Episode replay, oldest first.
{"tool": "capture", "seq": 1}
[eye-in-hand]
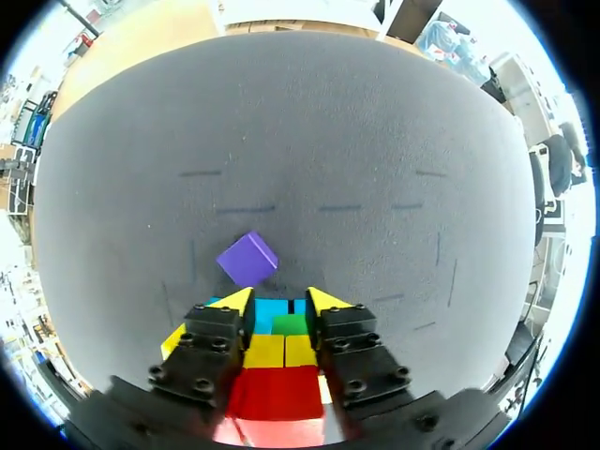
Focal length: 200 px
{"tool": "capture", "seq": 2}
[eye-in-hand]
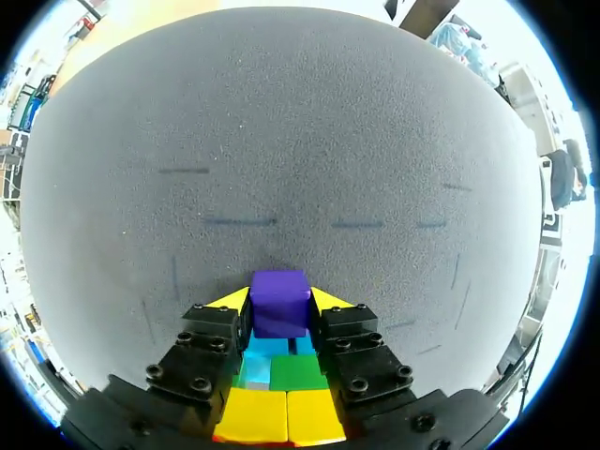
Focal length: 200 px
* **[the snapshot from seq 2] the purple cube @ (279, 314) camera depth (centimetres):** 8.9
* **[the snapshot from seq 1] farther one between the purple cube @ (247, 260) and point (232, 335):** purple cube @ (247, 260)
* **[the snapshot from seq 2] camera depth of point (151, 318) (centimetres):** 12.0
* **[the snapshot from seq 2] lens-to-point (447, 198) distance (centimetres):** 11.9
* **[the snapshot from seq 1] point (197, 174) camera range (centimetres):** 15.5
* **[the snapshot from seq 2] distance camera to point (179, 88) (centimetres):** 11.2
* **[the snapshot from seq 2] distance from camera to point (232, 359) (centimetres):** 5.6
